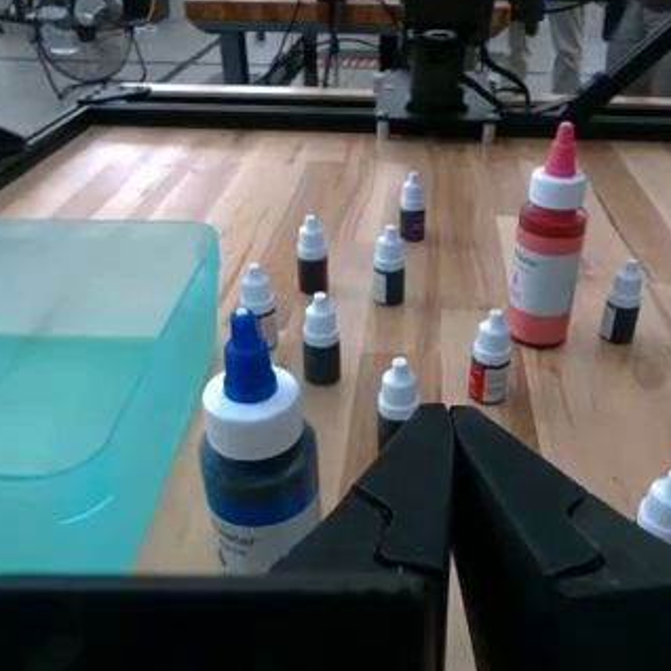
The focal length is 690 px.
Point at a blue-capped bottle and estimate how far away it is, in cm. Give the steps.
Position in the image: (256, 452)
Edge pixels: (202, 442), (314, 438)
Apparent span = sqrt((314 - 202)^2 + (442 - 438)^2) = 112 px
Physical span: about 3.1 cm
Distance = focal length * physical span / apparent span = 690 * 3.1 / 112 = 19.1 cm
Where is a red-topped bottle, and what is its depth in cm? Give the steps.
Position in the image: (551, 222)
Edge pixels: (533, 344), (568, 123)
Apparent span = sqrt((568 - 533)^2 + (344 - 123)^2) = 224 px
Physical span: about 11.9 cm
Distance = focal length * physical span / apparent span = 690 * 11.9 / 224 = 36.7 cm
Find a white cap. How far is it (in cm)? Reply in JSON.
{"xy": [665, 507], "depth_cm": 23.5}
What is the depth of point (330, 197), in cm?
56.8
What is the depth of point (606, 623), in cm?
4.9
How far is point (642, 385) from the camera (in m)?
0.358
